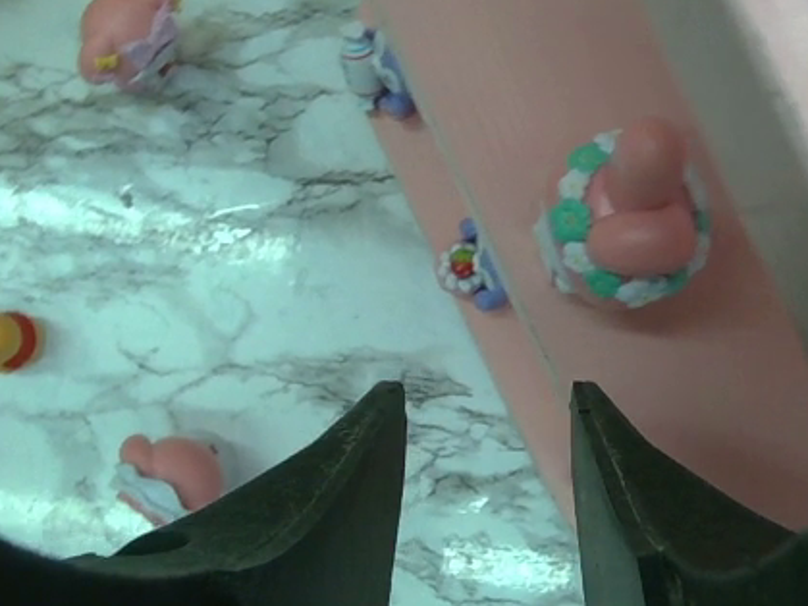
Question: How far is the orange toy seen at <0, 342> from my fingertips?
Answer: About 0.305 m.

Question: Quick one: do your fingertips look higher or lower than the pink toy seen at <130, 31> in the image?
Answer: In the image, the fingertips appear lower than the pink toy seen at <130, 31>.

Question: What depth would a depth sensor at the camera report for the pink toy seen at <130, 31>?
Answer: 0.347 m, roughly.

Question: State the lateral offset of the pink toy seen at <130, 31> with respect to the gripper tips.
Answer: 0.172 m left, approximately.

